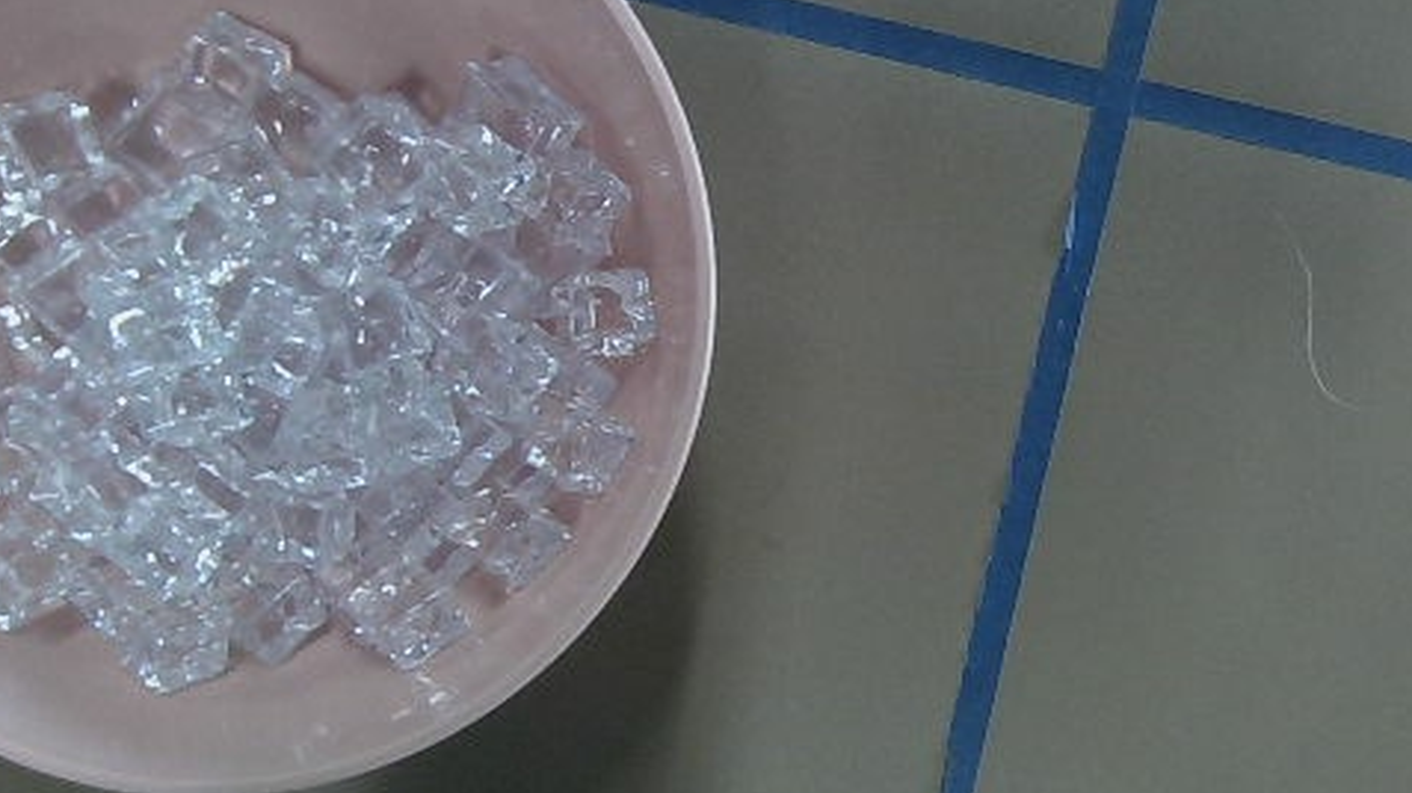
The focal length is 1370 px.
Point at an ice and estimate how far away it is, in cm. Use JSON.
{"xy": [294, 386], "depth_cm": 31.5}
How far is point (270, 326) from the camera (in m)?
0.315
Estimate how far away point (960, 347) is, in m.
0.368
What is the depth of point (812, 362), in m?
0.367
